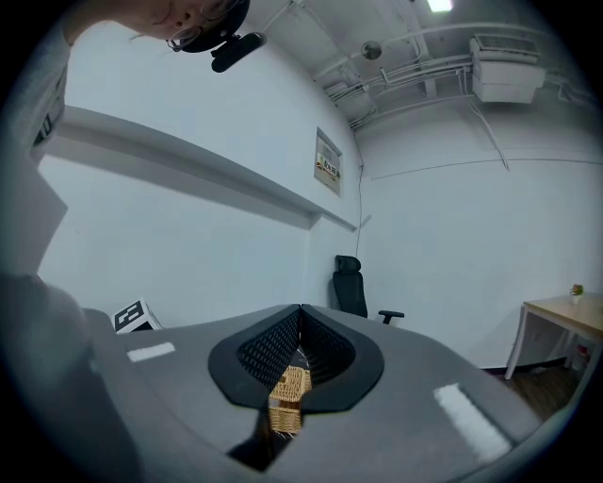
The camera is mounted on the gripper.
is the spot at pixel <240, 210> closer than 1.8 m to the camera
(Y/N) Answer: Y
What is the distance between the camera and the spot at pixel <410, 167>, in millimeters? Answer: 1265 mm
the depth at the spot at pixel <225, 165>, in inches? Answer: 22.7 in
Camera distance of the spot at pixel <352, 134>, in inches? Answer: 66.6 in
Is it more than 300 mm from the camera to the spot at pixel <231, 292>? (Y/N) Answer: Y
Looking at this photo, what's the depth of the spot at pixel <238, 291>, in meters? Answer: 0.703 m
